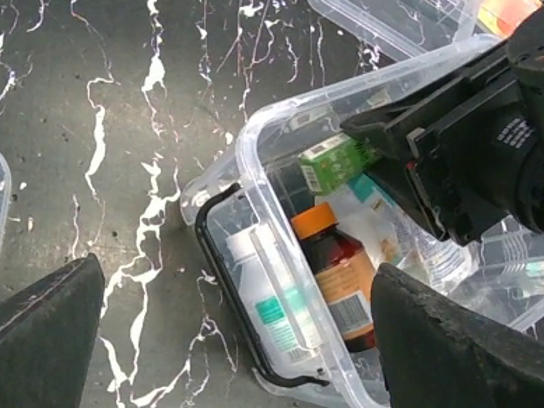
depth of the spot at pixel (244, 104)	40.5 centimeters
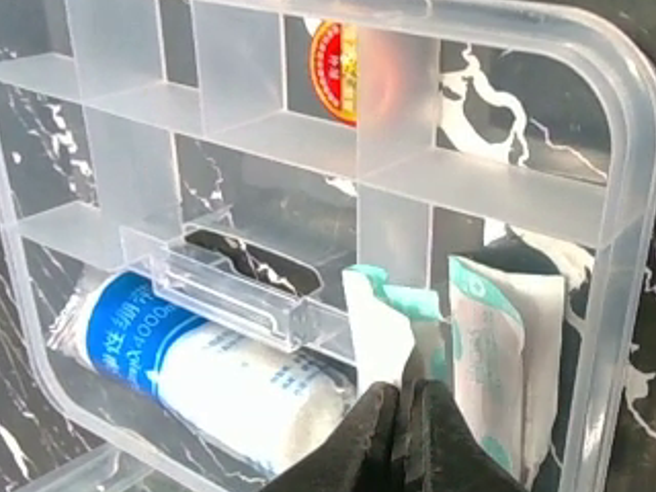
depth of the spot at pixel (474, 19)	13.8 centimeters
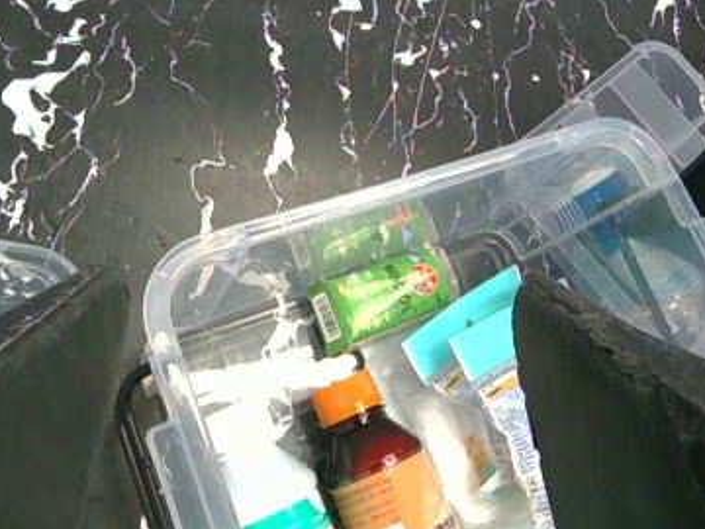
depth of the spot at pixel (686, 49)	50.0 centimeters
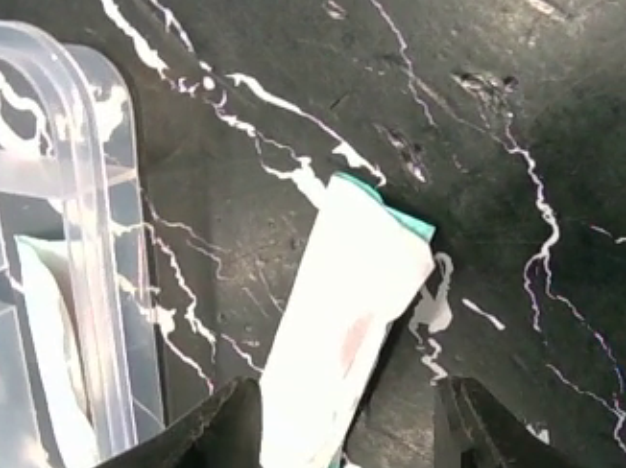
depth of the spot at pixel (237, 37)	17.7 centimeters
